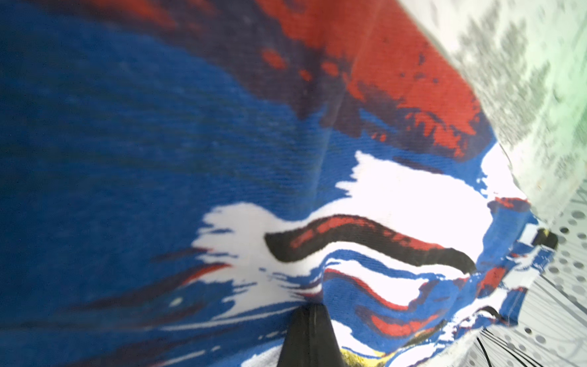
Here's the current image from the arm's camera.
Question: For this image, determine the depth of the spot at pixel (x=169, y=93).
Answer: Approximately 4.5 cm.

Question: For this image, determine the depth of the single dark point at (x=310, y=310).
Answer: Approximately 8.6 cm.

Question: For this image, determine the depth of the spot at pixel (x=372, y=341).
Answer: Approximately 13.4 cm.

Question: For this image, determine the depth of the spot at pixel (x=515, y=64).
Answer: Approximately 9.9 cm.

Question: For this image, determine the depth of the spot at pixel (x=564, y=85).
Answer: Approximately 13.7 cm.

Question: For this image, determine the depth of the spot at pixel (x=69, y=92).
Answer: Approximately 4.0 cm.

